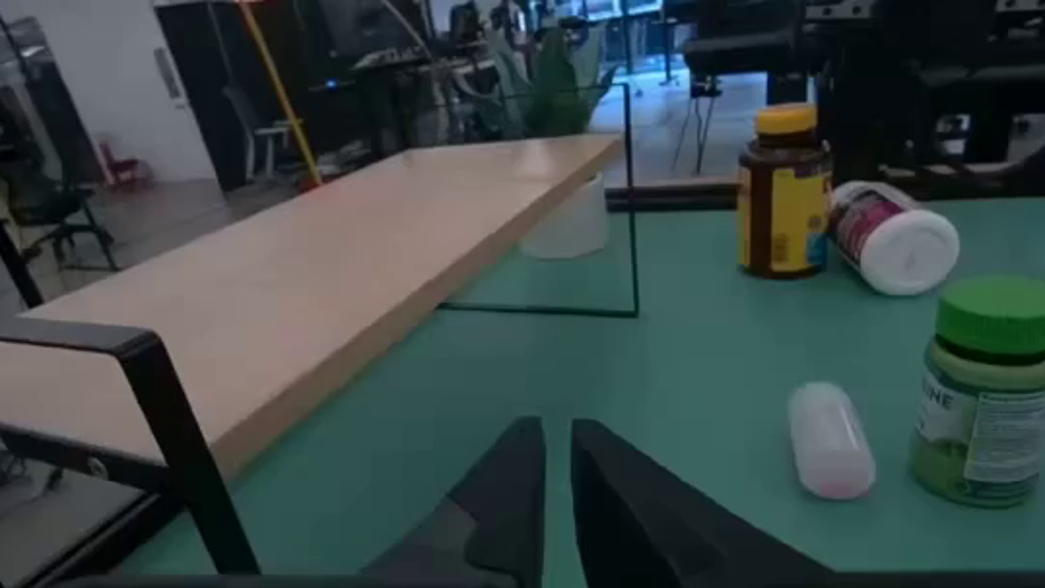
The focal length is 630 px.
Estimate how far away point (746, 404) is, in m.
0.379
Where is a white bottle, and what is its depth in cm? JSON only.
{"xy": [894, 237], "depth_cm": 44.4}
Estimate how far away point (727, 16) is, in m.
1.153
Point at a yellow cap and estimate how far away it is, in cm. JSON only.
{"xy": [787, 119], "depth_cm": 48.3}
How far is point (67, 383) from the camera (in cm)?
20.7
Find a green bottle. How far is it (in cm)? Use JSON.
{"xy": [993, 373], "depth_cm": 25.5}
